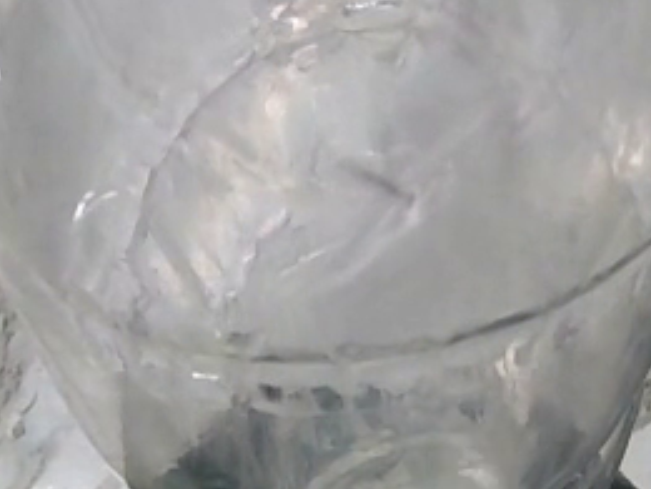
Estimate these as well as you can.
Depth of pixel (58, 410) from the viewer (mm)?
305 mm.
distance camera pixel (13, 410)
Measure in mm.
303 mm.
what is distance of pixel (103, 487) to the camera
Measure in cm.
30.1 cm.
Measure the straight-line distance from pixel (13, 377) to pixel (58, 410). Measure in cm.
1.7 cm.
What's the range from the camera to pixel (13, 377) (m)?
0.306 m.
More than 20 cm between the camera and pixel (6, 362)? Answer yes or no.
Yes.
